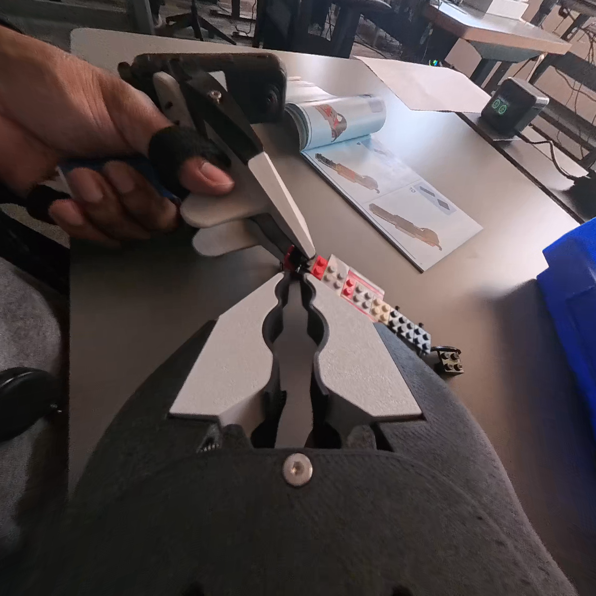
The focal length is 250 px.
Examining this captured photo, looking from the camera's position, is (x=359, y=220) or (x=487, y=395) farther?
(x=359, y=220)

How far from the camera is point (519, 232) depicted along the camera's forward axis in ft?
1.01

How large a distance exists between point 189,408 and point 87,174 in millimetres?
149

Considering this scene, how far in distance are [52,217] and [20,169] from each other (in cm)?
2.9

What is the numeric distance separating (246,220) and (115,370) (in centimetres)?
12.6

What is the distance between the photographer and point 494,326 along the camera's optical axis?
22.4cm

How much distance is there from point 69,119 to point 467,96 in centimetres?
69.2

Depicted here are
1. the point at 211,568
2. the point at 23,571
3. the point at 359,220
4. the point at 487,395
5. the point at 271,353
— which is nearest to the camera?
the point at 211,568

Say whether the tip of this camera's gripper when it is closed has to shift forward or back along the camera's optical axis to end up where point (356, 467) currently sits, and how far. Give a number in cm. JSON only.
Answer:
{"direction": "back", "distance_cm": 10.2}

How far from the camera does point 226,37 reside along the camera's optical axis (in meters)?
2.31

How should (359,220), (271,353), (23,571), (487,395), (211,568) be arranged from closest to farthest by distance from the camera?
1. (211,568)
2. (271,353)
3. (23,571)
4. (487,395)
5. (359,220)

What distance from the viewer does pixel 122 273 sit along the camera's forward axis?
0.586ft

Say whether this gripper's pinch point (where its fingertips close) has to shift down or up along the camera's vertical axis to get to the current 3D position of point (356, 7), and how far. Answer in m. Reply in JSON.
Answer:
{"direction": "up", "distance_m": 1.010}

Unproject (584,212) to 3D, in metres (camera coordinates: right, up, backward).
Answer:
(0.423, 0.126, -0.369)

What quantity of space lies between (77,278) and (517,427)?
0.33m

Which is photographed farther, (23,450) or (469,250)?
(469,250)

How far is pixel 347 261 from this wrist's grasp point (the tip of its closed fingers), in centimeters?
9.0

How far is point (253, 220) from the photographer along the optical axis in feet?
0.59

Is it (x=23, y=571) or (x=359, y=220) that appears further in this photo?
(x=359, y=220)

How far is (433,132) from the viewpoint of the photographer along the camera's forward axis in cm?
40.0

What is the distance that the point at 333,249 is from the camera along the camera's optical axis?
232 millimetres

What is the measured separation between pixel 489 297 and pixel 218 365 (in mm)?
267

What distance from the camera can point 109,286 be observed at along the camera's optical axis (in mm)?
172

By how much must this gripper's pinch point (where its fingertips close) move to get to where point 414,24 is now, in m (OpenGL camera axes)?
(0.445, 1.024, -0.798)

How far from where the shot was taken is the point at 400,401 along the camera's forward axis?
6.9cm

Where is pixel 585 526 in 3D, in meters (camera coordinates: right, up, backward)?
(0.180, -0.143, -0.156)

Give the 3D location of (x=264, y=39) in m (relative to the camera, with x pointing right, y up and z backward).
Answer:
(-0.167, 1.265, -1.226)
